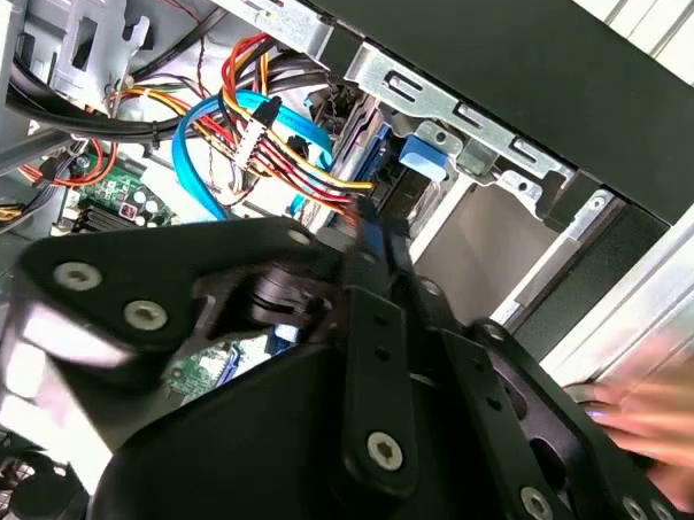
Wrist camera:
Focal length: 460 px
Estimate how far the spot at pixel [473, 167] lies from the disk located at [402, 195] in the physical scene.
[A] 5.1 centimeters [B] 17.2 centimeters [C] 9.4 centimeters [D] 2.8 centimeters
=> D
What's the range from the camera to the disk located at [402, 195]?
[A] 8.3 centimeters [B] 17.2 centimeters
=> B
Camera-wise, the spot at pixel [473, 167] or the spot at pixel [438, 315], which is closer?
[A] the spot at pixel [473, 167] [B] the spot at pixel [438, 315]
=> B
